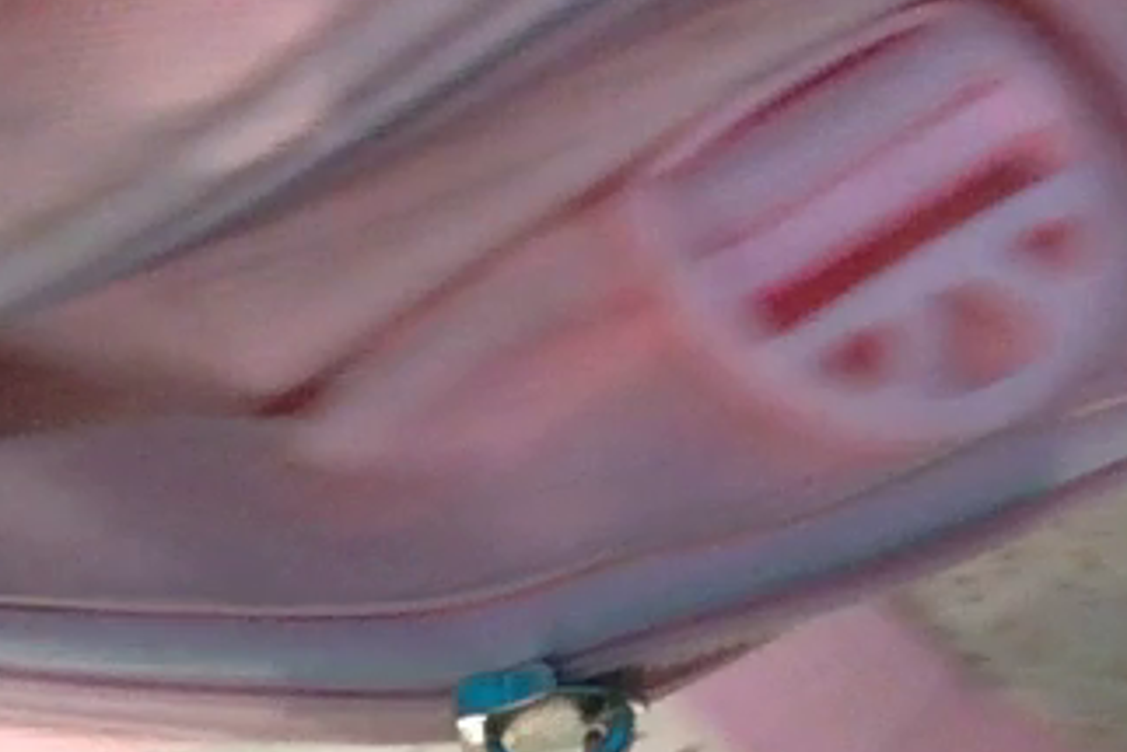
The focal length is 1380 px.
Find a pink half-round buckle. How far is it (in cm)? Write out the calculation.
Pixel: (897, 243)
Endpoints: (712, 356), (1109, 134)
Size in the image = √((1109 - 712)² + (356 - 134)²) = 455 px
Real size ≈ 3.0 cm
Depth = focal length · real size / size in the image = 1380 · 3.0 / 455 = 9.1 cm
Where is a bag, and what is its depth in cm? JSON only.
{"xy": [267, 159], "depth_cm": 9.5}
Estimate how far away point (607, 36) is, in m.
0.093
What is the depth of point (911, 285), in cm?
9.4
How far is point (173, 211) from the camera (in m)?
0.097
